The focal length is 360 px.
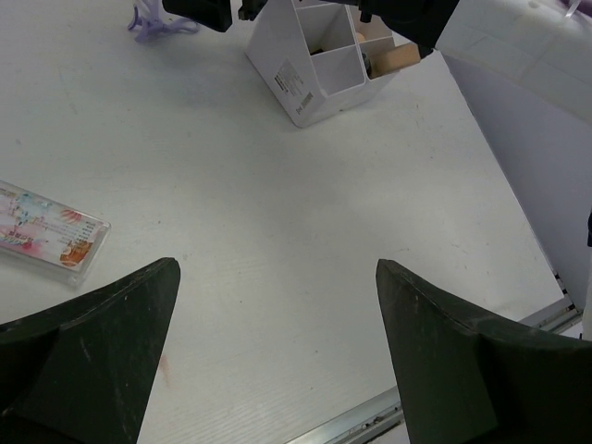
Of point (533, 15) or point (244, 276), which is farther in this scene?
point (244, 276)

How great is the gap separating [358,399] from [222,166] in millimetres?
310

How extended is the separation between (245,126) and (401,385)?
410 millimetres

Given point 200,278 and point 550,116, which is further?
point 550,116

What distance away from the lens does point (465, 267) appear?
0.563 m

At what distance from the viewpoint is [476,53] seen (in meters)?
0.287

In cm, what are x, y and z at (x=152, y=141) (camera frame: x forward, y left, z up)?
(40.7, 15.4, 9.5)

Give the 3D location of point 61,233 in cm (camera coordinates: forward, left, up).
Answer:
(32.0, 20.2, -0.7)

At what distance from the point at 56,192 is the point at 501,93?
2.714 feet

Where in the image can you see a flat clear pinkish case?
(51, 236)

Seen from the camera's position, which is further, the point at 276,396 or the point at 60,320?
the point at 276,396

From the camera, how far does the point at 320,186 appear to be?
19.39 inches

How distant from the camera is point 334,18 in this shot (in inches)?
19.37

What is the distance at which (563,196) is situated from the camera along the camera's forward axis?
68.9 cm

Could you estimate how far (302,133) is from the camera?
51.4 cm

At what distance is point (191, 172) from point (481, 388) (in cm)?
38.8

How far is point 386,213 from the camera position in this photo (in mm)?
530

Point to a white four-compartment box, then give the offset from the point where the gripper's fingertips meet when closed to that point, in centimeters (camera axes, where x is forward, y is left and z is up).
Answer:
(277, 55), offset (32.6, 0.9, 24.0)

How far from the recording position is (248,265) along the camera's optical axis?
404 mm
